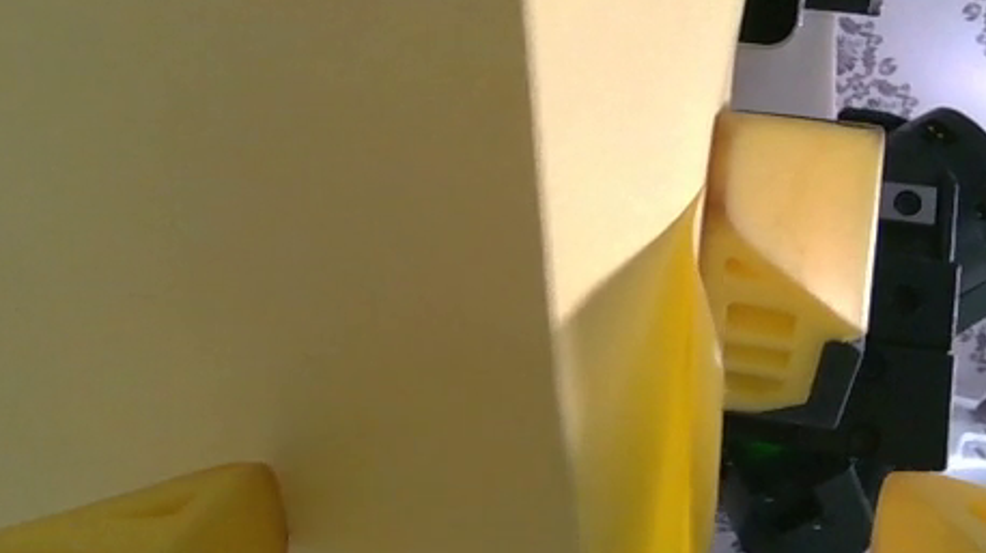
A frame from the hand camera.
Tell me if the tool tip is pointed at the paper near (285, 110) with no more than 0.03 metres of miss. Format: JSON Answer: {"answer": false}
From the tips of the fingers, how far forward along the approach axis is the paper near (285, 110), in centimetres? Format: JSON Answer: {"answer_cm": 1.1}
